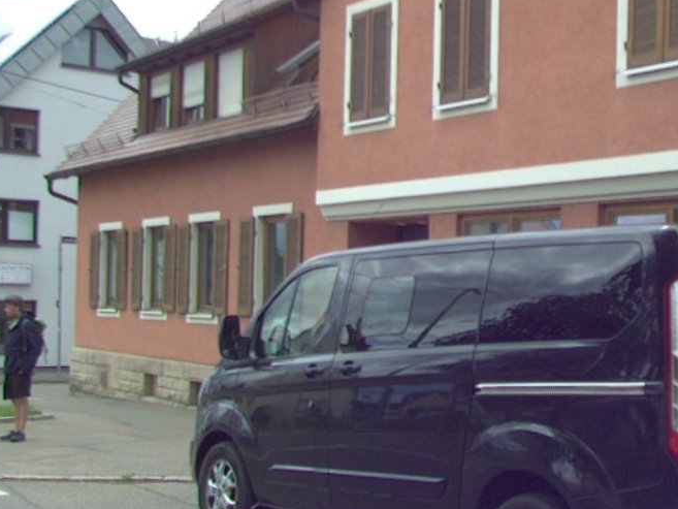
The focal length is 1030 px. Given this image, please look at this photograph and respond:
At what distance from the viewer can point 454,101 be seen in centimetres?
1204

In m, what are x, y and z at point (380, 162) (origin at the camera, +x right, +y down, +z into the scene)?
(0.57, -1.13, 13.27)

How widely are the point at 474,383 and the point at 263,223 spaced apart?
448 inches

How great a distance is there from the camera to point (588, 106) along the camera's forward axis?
10253 millimetres

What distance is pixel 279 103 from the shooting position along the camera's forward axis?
51.7ft

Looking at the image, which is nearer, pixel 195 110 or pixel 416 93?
pixel 416 93

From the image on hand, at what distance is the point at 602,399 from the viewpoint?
15.0 ft

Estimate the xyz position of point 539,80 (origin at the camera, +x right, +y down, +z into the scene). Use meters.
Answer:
(2.15, -1.82, 10.87)

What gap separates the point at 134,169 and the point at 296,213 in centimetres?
592

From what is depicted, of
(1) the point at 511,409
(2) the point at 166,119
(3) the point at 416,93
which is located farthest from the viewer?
(2) the point at 166,119

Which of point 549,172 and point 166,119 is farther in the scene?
point 166,119

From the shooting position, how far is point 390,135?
43.0 ft

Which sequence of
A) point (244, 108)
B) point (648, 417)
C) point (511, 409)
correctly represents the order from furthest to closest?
1. point (244, 108)
2. point (511, 409)
3. point (648, 417)

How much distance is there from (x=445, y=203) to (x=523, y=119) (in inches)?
65.7

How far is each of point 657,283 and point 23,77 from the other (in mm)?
31235

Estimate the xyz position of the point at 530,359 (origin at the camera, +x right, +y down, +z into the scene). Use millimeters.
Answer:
(942, 499, 4944)

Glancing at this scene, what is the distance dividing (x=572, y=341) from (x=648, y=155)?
17.6 feet

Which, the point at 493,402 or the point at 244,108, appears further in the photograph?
the point at 244,108

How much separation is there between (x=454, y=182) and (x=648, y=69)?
2.98m

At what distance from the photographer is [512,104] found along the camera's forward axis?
11205mm

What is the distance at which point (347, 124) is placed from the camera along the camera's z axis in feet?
45.5

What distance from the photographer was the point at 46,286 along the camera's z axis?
33708 millimetres

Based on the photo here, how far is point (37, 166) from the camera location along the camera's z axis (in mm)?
33632
